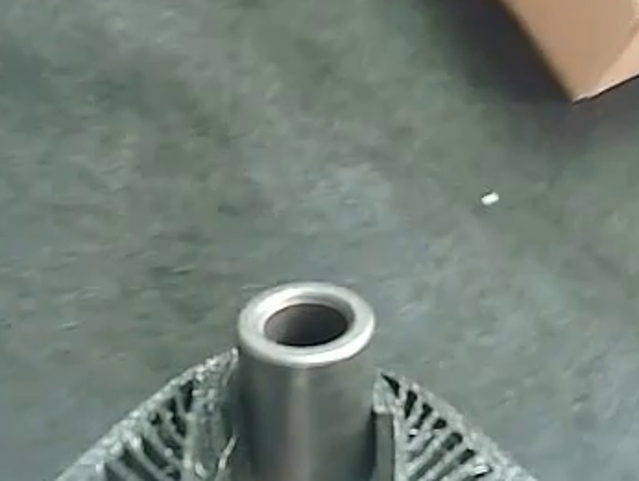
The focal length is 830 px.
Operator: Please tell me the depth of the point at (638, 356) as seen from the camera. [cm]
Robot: approx. 19.3 cm
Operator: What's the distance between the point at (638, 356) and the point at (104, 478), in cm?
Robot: approx. 13.6 cm
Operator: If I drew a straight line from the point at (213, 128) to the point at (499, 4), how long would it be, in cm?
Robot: approx. 8.7 cm
